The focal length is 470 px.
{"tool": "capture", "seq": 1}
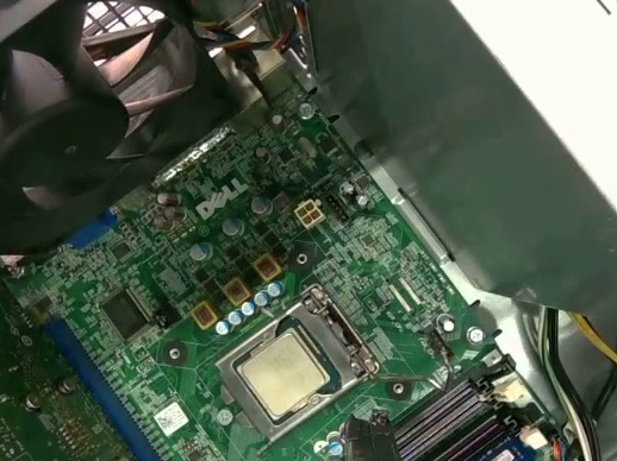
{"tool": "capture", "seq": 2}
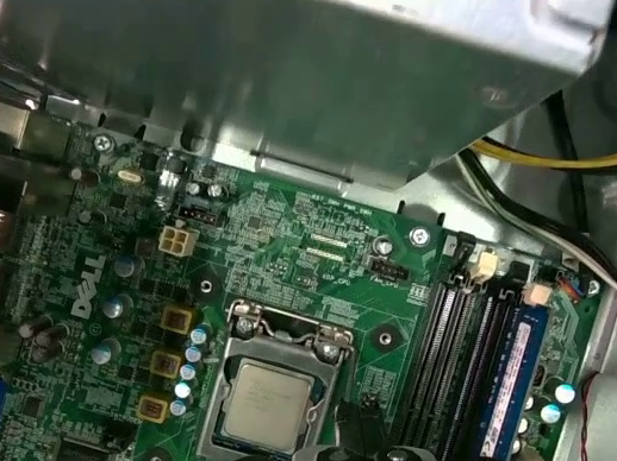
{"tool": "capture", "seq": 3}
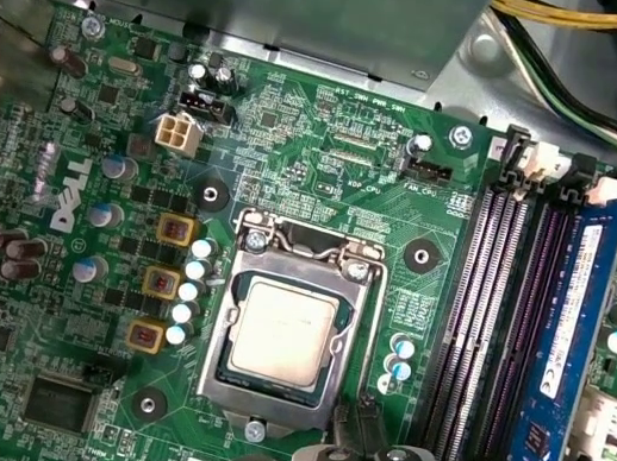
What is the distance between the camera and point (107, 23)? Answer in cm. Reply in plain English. In this image, the depth of point (107, 23) is roughly 16.8 cm.
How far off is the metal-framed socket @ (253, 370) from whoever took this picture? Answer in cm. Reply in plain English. The metal-framed socket @ (253, 370) has a depth from the camera of 15.6 cm.
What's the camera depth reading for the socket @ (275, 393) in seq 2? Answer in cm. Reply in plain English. The range from the camera to the socket @ (275, 393) in seq 2 is 18.5 cm.
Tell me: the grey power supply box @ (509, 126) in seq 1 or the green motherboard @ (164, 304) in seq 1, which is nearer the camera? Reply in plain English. Of the grey power supply box @ (509, 126) in seq 1 and the green motherboard @ (164, 304) in seq 1, the lower depth value goes to the grey power supply box.
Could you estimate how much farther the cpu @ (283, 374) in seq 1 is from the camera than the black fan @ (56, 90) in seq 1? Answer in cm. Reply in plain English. Along the viewing axis, the cpu @ (283, 374) in seq 1 lies beyond the black fan @ (56, 90) in seq 1 by 9.9 cm.
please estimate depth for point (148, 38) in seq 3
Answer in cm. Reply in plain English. Measured from the camera, point (148, 38) in seq 3 is 16.6 cm away.
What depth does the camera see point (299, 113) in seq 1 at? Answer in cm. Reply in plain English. The camera is separated from point (299, 113) in seq 1 by 22.7 cm.
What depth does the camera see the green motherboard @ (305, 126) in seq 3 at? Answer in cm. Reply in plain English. The green motherboard @ (305, 126) in seq 3 lies at roughly 16.4 cm from the camera.
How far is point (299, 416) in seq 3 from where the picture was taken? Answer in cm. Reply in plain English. The z-distance from the camera to point (299, 416) in seq 3 is 15.6 cm.
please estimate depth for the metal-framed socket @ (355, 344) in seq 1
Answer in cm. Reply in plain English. The metal-framed socket @ (355, 344) in seq 1 has a depth from the camera of 21.7 cm.
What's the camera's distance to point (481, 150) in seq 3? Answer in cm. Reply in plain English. Looking through the camera, point (481, 150) in seq 3 is about 16.1 cm away.
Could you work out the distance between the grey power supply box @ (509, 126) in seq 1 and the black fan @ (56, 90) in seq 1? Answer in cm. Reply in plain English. The black fan @ (56, 90) in seq 1 lies at a distance from the grey power supply box @ (509, 126) in seq 1 of about 10.5 cm.
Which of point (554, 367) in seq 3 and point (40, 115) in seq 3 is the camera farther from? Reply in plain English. For point (554, 367) in seq 3 versus point (40, 115) in seq 3, the deeper object is point (40, 115) in seq 3.
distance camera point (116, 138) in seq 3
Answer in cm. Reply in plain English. Seen from the camera, point (116, 138) in seq 3 lies at a depth of 16.6 cm.
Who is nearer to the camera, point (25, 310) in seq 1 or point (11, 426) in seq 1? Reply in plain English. Of point (25, 310) in seq 1 and point (11, 426) in seq 1, nearest the camera position is point (11, 426) in seq 1.
